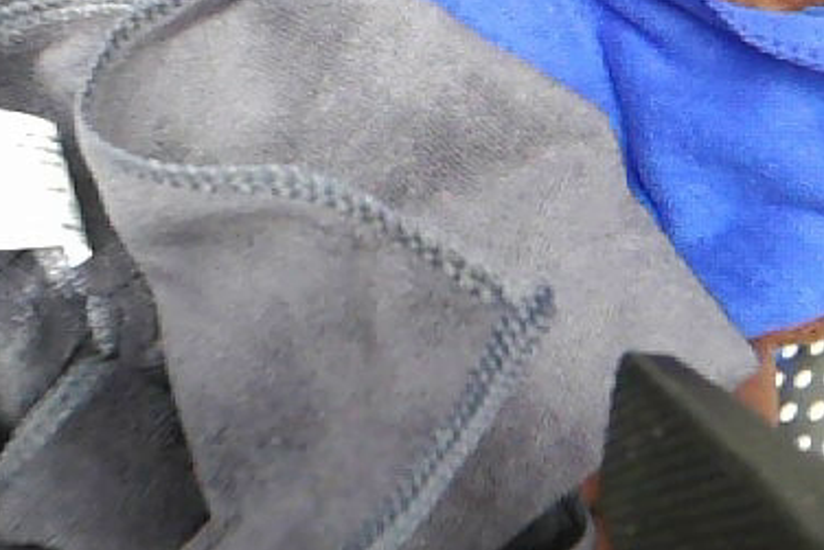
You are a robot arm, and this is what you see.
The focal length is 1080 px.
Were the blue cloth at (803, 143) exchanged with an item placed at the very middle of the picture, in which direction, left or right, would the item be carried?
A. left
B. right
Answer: B.
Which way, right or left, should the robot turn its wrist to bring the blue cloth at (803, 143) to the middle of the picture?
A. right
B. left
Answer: A.
